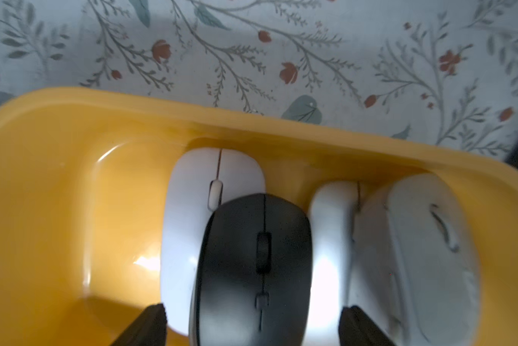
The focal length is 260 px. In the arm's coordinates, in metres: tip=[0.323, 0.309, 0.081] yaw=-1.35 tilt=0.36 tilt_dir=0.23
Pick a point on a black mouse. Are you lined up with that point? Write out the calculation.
Black mouse: pixel (254, 285)
Going straight down, the gripper lands at: (258, 290)
Error right in the picture ≈ -0.002 m
Error up in the picture ≈ 0.002 m
Picture right, in the arm's axes = (cos(yaw), sin(yaw)) = (cos(-1.35), sin(-1.35)) = (0.219, -0.976)
Picture up, in the arm's axes = (-sin(yaw), cos(yaw)) = (0.976, 0.219)
Move = error right × picture right + error up × picture up = -0.002 × (0.219, -0.976) + 0.002 × (0.976, 0.219) = (0.002, 0.002) m
Target = tip + move = (0.323, 0.309) + (0.002, 0.002) = (0.325, 0.311) m
Length of the move = √(0.002² + 0.002²) = 0.003 m
Lined up (within 0.02 m)? 0.003 < 0.02, so yes
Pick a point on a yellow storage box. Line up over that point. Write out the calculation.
Yellow storage box: pixel (19, 185)
Going straight down, the gripper lands at: (258, 290)
Error right in the picture ≈ -0.108 m
Error up in the picture ≈ 0.042 m
Picture right, in the arm's axes = (cos(yaw), sin(yaw)) = (cos(-1.35), sin(-1.35)) = (0.219, -0.976)
Picture up, in the arm's axes = (-sin(yaw), cos(yaw)) = (0.976, 0.219)
Move = error right × picture right + error up × picture up = -0.108 × (0.219, -0.976) + 0.042 × (0.976, 0.219) = (0.017, 0.115) m
Target = tip + move = (0.323, 0.309) + (0.017, 0.115) = (0.340, 0.424) m
Length of the move = √(0.017² + 0.115²) = 0.116 m
Lined up already (within 0.02 m)? 0.116 ≥ 0.02, so no
